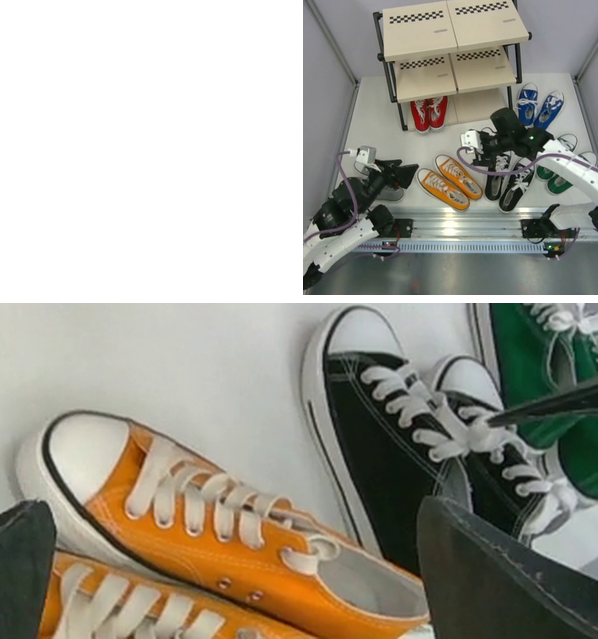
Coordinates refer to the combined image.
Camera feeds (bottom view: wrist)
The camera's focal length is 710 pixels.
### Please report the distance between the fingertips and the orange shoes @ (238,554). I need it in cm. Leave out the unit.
24.1

